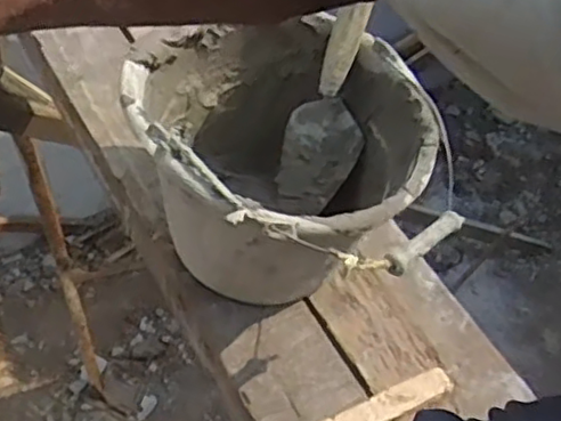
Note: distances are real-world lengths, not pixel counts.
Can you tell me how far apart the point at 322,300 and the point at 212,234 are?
185 millimetres

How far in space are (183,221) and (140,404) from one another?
2.229m

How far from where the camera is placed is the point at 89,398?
2783 mm

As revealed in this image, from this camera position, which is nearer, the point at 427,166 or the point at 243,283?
the point at 427,166

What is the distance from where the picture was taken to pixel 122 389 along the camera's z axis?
2.798 meters

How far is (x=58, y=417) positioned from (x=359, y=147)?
2.325m

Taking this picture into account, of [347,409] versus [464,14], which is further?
[347,409]

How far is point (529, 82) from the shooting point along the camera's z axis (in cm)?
31.3

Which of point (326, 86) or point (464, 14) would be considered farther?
point (326, 86)

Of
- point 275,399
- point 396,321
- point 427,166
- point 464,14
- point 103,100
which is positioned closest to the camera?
point 464,14

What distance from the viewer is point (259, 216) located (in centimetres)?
58.0

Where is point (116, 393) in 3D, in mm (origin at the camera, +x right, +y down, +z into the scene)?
(-616, 687, 2785)

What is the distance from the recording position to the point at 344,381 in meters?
0.734

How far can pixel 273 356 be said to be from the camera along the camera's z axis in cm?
74.3

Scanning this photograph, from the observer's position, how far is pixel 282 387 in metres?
0.726

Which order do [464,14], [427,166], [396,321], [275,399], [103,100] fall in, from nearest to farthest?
[464,14], [427,166], [275,399], [396,321], [103,100]

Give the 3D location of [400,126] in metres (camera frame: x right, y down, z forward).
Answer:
(0.115, -0.081, 0.717)

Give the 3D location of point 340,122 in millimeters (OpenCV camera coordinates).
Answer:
(63, -92, 783)

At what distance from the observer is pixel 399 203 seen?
62.3 cm

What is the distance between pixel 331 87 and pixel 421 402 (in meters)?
0.318

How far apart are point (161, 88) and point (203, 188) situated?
0.198 m

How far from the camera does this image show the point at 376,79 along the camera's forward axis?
740 mm

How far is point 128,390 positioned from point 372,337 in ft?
7.209
